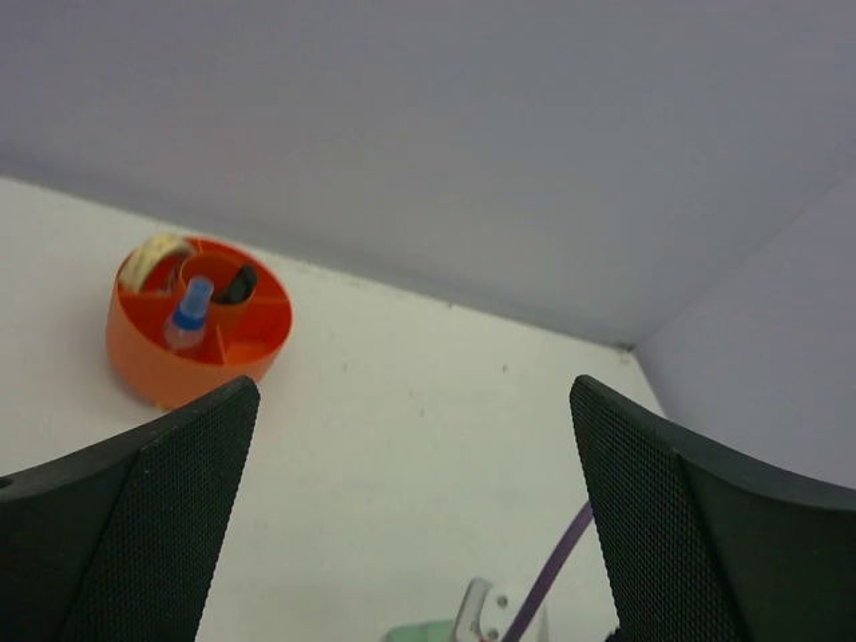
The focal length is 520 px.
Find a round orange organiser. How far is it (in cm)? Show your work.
Pixel: (179, 380)
Opposite edges: (107, 345), (284, 290)
Size in pixels = sqrt((284 - 107)^2 + (345 - 290)^2) = 185 px
Physical size ≈ 15.7 cm
Distance from the camera = focal length * physical size / size in pixels = 520 * 15.7 / 185 = 44.1 cm
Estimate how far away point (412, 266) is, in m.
0.78
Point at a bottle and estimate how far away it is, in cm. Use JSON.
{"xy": [185, 324], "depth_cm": 39.0}
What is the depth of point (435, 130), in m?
0.61
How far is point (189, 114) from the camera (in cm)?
54.2
